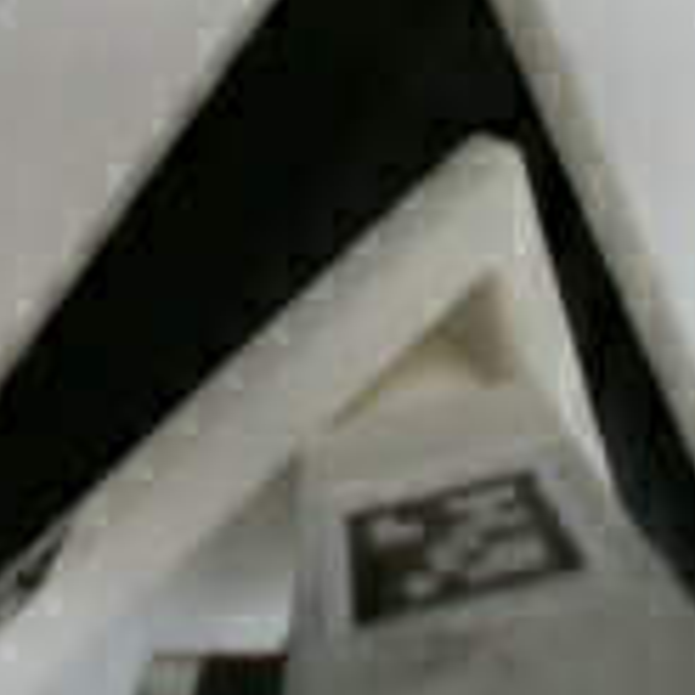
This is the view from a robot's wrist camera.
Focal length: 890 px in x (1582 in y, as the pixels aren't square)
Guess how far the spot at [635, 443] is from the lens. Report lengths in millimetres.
143 mm
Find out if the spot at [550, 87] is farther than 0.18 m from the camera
no
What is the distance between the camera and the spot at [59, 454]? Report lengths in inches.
5.6 in
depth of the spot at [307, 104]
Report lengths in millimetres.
137 mm
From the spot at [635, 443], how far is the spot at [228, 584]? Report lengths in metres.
0.066 m
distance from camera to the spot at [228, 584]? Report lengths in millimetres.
130 mm
